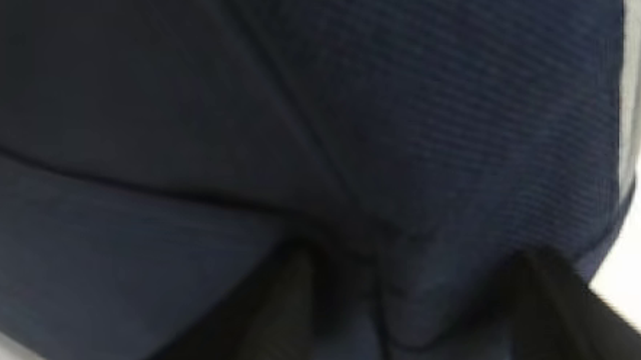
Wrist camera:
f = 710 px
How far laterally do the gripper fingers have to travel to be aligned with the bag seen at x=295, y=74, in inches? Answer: left: 0.6
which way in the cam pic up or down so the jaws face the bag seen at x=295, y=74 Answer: up
